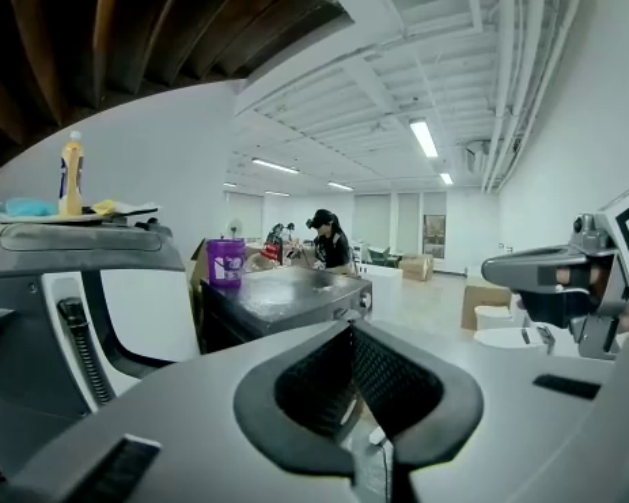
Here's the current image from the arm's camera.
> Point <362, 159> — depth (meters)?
4.12 m
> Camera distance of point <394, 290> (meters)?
3.30 m
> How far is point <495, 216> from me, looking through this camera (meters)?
3.77 m
